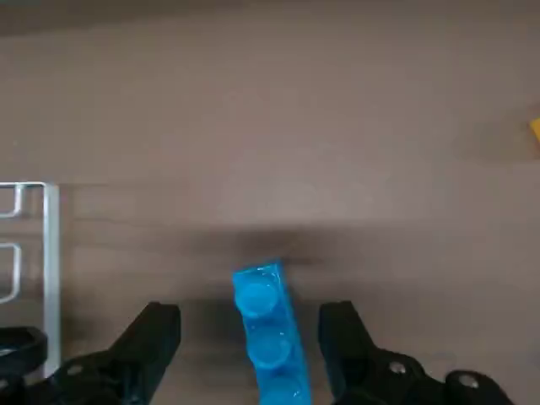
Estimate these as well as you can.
The surface at (175, 23) is how far from the surface at (75, 35)? (Unit: centimeters) A rough figure will do. Say it as you would aloud. -> nine centimetres
what is distance of the surface at (506, 227) to the camera
(Unit: centimeters) A rough figure will do. Say it as you would aloud. -> twenty-four centimetres
Could you estimate how far the surface at (46, 31) is from the camera? (Unit: centimeters) A rough figure will do. Say it as you would aloud. -> twenty-eight centimetres
Measure the straight-line distance from the surface at (46, 31) to the surface at (451, 357). (Unit: centimeters) A rough figure will do. Say it as you would aloud. -> forty-two centimetres
